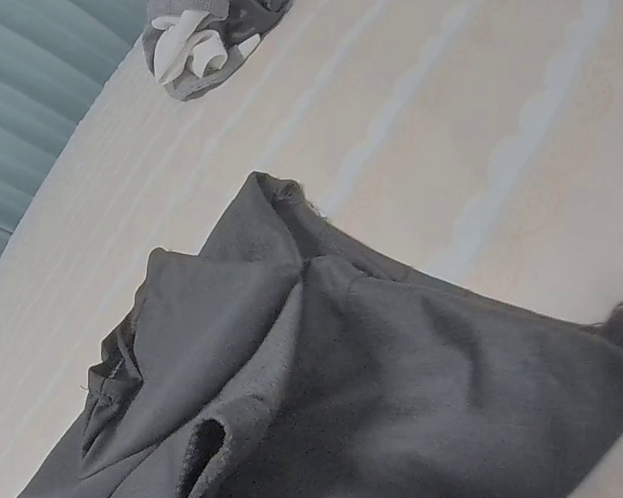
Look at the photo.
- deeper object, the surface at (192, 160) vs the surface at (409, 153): The surface at (192, 160)
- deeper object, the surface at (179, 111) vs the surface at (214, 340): The surface at (179, 111)
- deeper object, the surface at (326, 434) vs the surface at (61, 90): The surface at (61, 90)
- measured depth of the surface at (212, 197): 271 mm
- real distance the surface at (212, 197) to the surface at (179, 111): 204 mm
